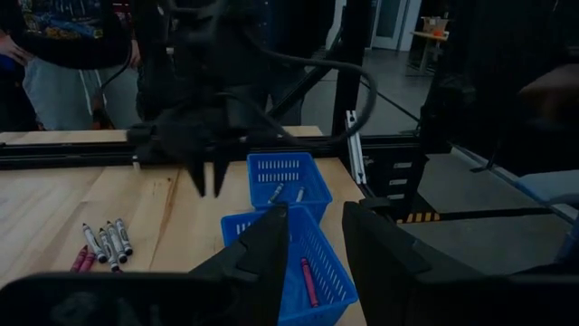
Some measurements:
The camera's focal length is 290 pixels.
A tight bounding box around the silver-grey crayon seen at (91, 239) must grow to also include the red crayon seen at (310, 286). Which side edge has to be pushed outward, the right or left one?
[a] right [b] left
a
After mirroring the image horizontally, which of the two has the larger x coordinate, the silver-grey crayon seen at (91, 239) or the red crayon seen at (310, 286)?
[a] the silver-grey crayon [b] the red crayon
a
